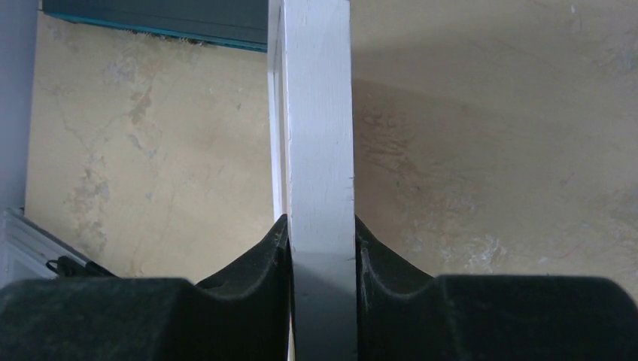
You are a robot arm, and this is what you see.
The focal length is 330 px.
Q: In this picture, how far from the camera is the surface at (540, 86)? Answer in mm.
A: It's about 321 mm away.
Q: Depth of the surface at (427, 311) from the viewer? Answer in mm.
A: Roughly 42 mm.
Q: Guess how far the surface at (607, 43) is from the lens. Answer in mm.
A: About 298 mm.
